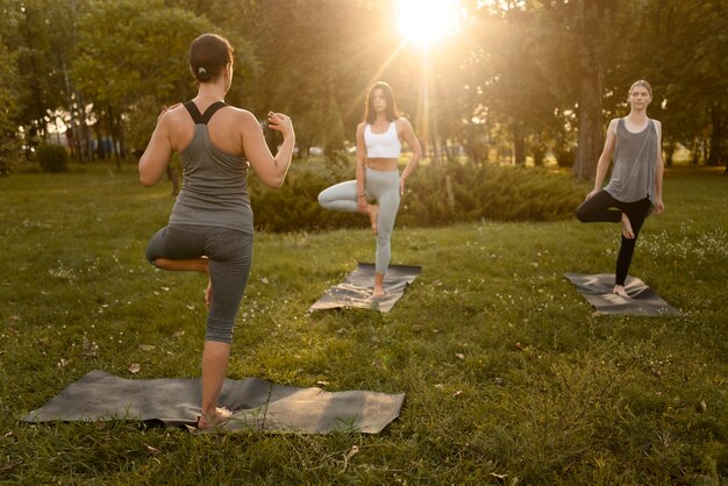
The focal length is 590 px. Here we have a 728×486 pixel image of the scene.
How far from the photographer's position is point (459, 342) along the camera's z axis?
591cm

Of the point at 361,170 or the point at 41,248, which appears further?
the point at 41,248

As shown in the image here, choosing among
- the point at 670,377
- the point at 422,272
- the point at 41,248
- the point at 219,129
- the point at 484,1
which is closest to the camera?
the point at 219,129

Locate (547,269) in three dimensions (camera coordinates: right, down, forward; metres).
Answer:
(2.82, 0.40, 9.00)

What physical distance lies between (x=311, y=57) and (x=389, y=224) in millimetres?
21836

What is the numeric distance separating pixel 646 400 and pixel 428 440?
69.9 inches

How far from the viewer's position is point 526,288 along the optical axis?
25.9 ft

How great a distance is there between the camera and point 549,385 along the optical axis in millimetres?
4508

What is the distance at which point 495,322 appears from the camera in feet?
21.1

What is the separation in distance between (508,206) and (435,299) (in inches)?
304

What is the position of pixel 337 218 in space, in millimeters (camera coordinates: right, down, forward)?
(-625, -597, 13992)

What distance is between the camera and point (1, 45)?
16250 mm

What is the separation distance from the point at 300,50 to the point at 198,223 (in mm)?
25443

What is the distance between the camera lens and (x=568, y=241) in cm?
1080

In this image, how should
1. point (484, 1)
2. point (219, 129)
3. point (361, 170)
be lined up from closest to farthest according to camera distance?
point (219, 129), point (361, 170), point (484, 1)

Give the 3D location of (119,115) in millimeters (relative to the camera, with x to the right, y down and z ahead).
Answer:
(-20080, -10446, 48031)

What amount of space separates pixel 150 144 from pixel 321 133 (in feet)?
71.0

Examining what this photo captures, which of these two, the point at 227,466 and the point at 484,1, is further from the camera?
the point at 484,1

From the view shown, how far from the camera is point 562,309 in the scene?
682cm

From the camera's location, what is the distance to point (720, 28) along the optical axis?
26.3m

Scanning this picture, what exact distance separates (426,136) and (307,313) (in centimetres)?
2430

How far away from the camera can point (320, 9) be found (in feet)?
85.2

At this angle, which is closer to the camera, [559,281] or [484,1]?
[559,281]
